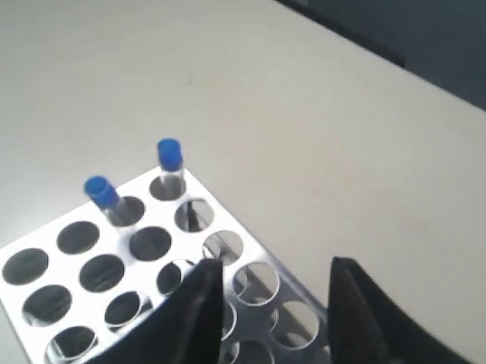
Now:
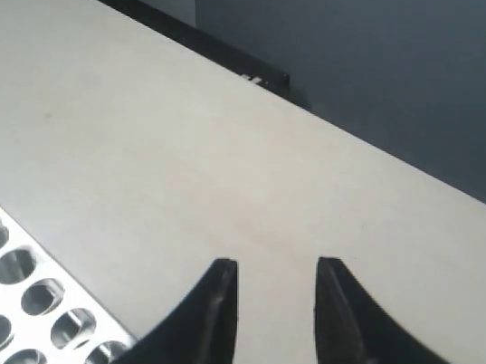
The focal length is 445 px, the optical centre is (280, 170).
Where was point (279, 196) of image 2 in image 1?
[420, 176]
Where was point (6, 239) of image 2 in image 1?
[183, 189]
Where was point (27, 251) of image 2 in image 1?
[203, 200]
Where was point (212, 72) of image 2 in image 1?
[343, 47]
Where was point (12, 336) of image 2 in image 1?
hidden
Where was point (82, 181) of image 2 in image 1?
[223, 146]
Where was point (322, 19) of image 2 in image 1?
out of view
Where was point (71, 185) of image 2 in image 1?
[213, 148]
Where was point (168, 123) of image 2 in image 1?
[302, 96]
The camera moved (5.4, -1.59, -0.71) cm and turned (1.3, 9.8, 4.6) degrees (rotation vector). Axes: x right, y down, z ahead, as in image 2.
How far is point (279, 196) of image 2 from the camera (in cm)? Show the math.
Match in image 1: (420, 176)
Lens distortion: small
With the camera's turn undone = (420, 176) rotated by (-1.3, -9.8, -4.6) degrees = (340, 178)
Shift in x = 340 − 279 = 61 px
Pixels from centre = 340 − 280 = 60 px
Depth = (focal length × move right − pixels from centre × move ahead) / shift = (445 × 5.4 − 60 × (-0.71)) / 61 = (2403 − (-42.6)) / 61 = 2445.6 / 61 = 40.1 cm
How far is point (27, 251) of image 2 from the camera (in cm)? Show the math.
Match in image 1: (203, 200)
Lens distortion: small
With the camera's turn undone = (203, 200) rotated by (-1.3, -9.8, -4.6) degrees = (125, 221)
Shift in x = 125 − 27 = 98 px
Pixels from centre = 125 − 280 = -155 px
Depth = (focal length × move right − pixels from centre × move ahead) / shift = (445 × 5.4 − (-155) × (-0.71)) / 98 = (2403 − 110.05) / 98 = 2292.95 / 98 = 23.4 cm
